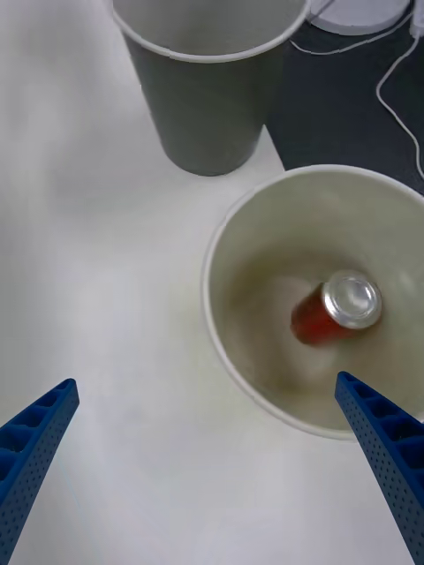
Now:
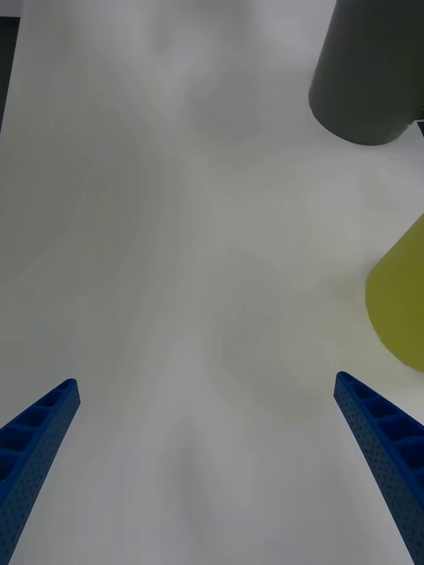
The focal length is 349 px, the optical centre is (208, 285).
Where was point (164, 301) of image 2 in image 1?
[54, 381]
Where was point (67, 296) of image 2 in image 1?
out of view
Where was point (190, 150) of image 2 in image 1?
[56, 230]
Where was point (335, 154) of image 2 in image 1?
[188, 194]
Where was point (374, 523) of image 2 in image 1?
[236, 518]
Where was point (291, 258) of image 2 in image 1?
[154, 313]
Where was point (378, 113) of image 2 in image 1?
[209, 156]
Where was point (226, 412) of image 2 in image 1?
[115, 460]
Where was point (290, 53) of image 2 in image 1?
[138, 90]
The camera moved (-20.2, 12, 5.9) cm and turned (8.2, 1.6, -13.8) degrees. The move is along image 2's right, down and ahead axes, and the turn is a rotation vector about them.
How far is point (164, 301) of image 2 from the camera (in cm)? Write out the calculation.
In image 1: (54, 381)
Lens distortion: small
With the camera's turn undone = (54, 381) rotated by (-8.2, -1.6, 13.8) degrees = (9, 394)
Parallax in x = 9 - 164 = -155 px
Pixels from centre = 9 - 208 = -199 px
Depth = (focal length * move right - pixels from centre * move ahead) / parallax = (349 * (-20.2) - (-199) * 5.9) / (-155) = (-7049.8 - (-1174.1)) / (-155) = -5875.7 / (-155) = 37.9 cm
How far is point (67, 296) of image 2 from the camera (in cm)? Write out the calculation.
In image 1: out of view, so can't triangulate
Depth by eye ≈ 35.9 cm
